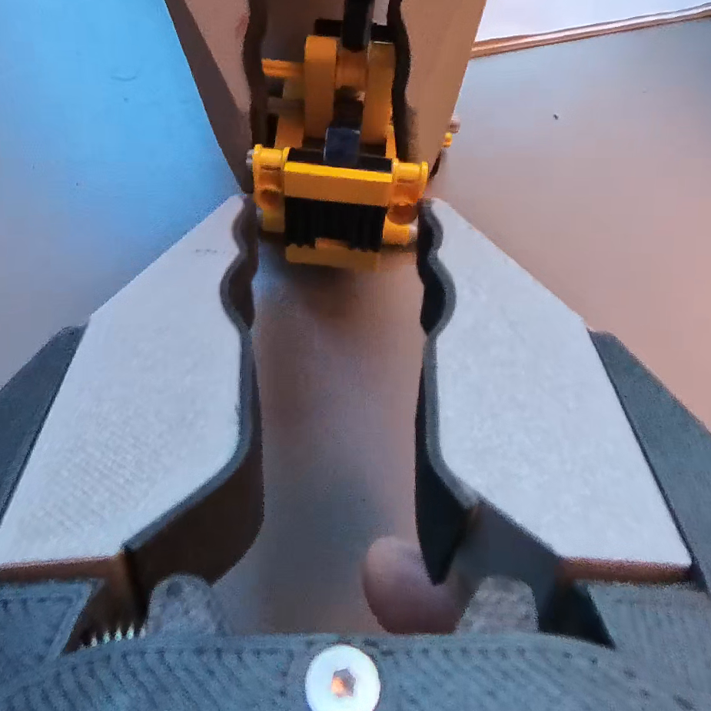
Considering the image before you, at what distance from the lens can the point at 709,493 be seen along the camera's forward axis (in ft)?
0.245

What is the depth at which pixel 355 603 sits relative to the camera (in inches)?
6.07

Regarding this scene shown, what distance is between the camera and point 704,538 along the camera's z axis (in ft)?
0.231

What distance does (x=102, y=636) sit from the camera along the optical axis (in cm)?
6.6

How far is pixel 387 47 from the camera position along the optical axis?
0.145 m
